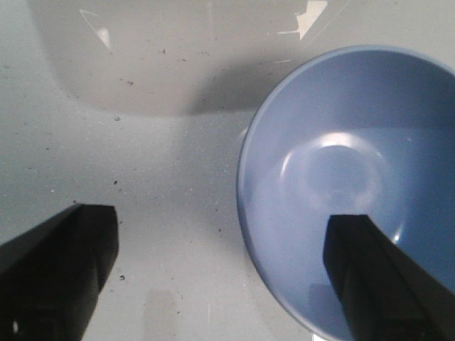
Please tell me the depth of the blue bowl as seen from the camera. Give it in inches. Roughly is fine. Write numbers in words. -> Eight inches
